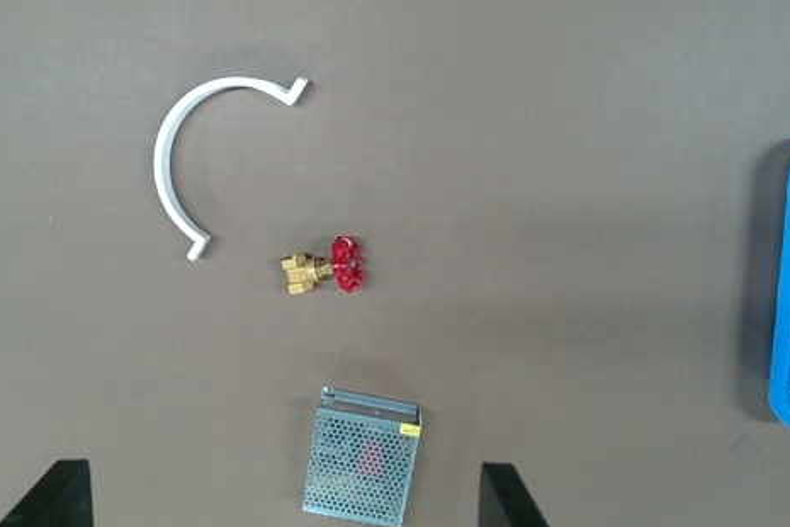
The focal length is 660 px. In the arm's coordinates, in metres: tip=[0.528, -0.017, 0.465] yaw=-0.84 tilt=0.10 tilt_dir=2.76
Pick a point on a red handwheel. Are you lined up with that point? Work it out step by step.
Red handwheel: at (349, 272)
Spot straight below the gripper: (359, 252)
Offset right in the image ≈ -0.010 m
Offset up in the image ≈ -0.015 m
Image right, in the arm's axes = (cos(yaw), sin(yaw)) = (cos(-0.84), sin(-0.84)) = (0.667, -0.745)
Image up, in the arm's axes = (-sin(yaw), cos(yaw)) = (0.745, 0.667)
Move = offset right × image right + offset up × image up = -0.010 × (0.667, -0.745) + (-0.015) × (0.745, 0.667) = (-0.018, -0.003) m
New position = tip + move = (0.528, -0.017) + (-0.018, -0.003) = (0.510, -0.020) m
Length of the move = √((-0.018)² + (-0.003)²) = 0.018 m
Lined up (within 0.02 m)? 0.018 < 0.02, so yes
